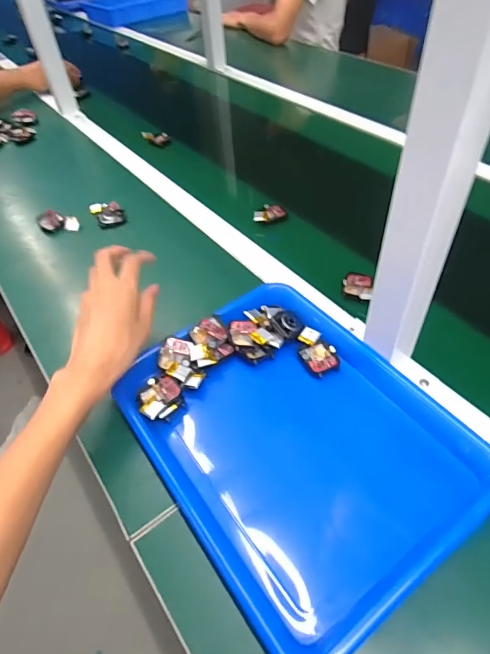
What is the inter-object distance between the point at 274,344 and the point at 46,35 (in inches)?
37.15

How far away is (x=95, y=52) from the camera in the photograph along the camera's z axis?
1.399 m

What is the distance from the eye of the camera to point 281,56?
1.406 m

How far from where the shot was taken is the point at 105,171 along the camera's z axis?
35.62 inches

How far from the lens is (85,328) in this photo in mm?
436

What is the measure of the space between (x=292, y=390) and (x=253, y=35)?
1409mm

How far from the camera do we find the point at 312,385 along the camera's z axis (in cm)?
47.5

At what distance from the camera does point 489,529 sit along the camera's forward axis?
0.392 m

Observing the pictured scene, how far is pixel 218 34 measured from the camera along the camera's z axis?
3.827ft

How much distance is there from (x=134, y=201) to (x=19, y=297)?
54.7 centimetres

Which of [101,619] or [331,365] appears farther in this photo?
[101,619]

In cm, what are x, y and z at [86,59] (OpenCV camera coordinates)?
(-50.7, -85.4, 135.9)

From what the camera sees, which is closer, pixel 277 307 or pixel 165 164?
pixel 277 307

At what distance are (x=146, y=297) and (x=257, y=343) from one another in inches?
5.39

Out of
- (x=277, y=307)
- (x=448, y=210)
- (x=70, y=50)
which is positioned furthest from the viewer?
(x=70, y=50)

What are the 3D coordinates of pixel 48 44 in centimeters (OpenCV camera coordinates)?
(-44.5, -63.7, 96.1)

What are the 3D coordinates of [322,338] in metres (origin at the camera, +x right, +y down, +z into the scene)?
(0.090, 0.013, 0.495)

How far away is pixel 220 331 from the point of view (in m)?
0.503

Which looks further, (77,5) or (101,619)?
(77,5)

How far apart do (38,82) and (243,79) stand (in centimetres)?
56.7

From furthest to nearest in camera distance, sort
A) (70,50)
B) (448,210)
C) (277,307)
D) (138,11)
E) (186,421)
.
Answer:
(138,11) > (70,50) > (277,307) > (186,421) > (448,210)

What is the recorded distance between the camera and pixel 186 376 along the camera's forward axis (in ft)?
1.525

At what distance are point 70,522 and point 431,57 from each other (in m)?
0.714
